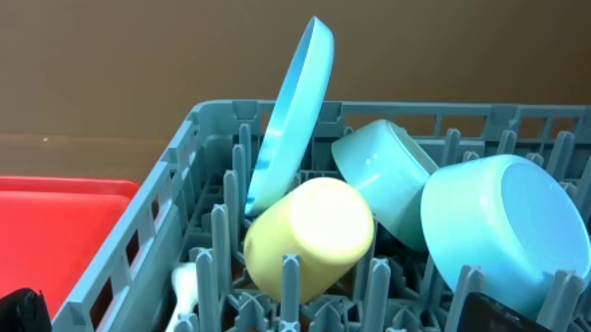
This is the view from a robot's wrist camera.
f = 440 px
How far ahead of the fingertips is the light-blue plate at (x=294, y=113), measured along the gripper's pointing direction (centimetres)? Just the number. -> 24.2
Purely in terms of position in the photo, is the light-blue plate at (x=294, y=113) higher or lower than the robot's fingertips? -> higher
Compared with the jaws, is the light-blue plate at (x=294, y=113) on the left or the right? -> right
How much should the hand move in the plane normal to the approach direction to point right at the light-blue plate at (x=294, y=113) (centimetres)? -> 3.3 right and 4.0 down
